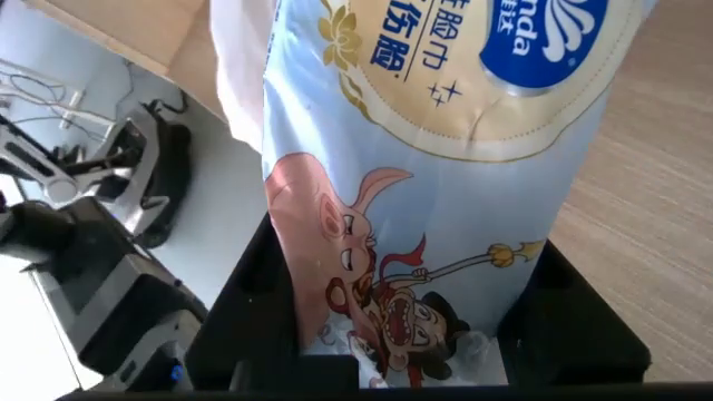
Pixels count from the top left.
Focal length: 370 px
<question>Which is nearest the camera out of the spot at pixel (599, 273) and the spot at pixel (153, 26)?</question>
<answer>spot at pixel (599, 273)</answer>
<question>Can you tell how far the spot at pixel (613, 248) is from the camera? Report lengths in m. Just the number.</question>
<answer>0.306</answer>
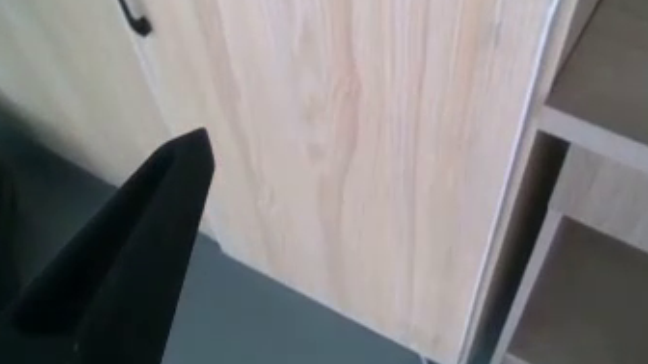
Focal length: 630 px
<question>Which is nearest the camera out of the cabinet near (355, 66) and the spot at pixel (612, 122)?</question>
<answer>spot at pixel (612, 122)</answer>
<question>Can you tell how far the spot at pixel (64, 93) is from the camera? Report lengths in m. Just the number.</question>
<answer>0.965</answer>
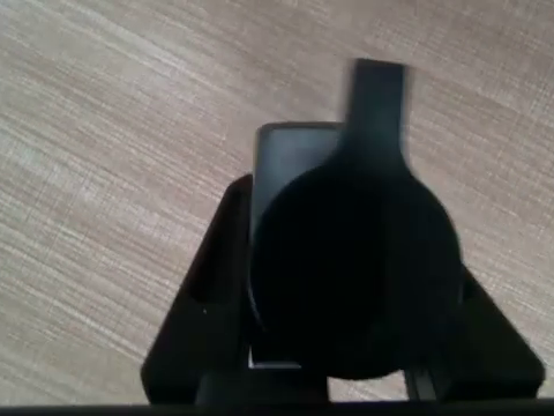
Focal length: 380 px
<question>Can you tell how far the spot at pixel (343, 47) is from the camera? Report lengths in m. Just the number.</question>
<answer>0.190</answer>
